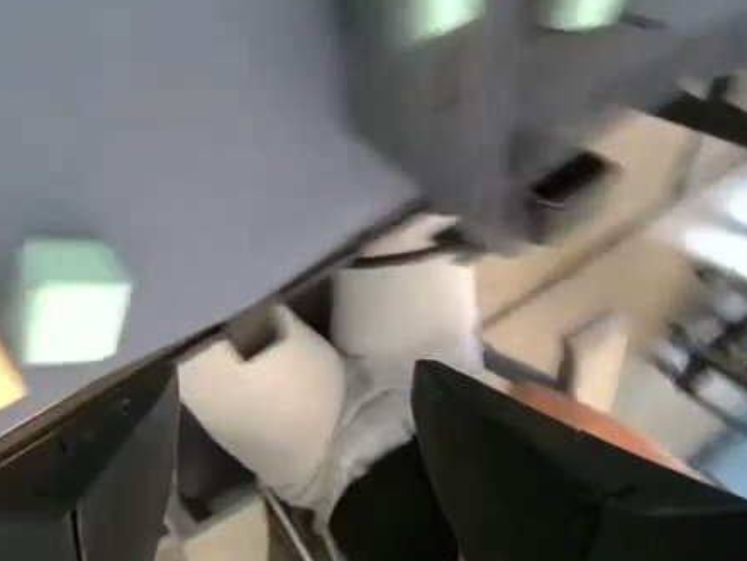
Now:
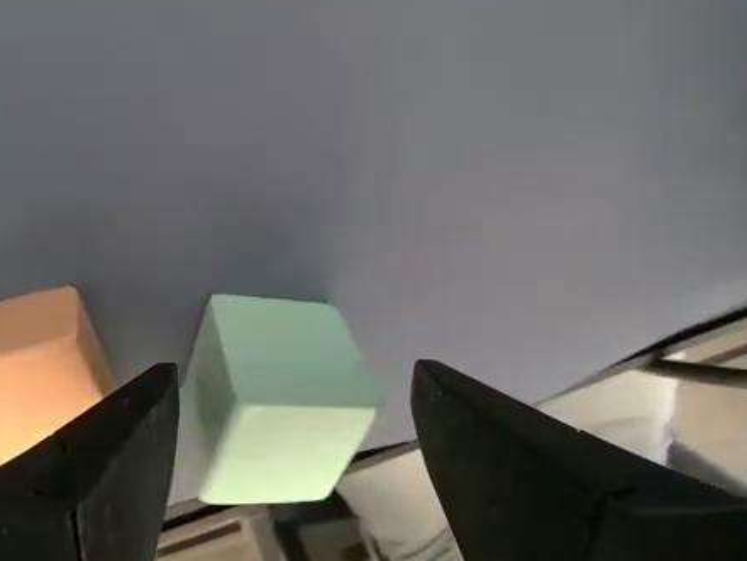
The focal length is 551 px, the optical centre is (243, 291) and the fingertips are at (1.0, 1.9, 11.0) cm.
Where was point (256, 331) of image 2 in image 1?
[49, 255]
